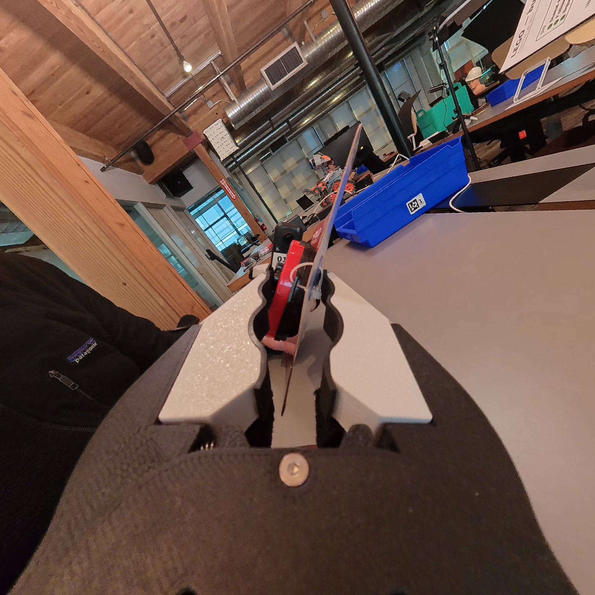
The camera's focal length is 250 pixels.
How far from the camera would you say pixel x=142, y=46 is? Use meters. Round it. 3.0 m
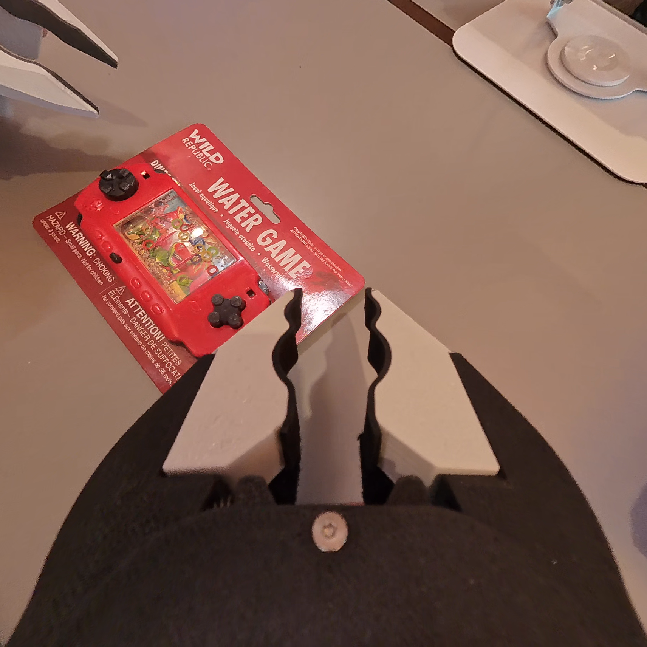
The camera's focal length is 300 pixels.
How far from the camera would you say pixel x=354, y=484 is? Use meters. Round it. 0.2 m
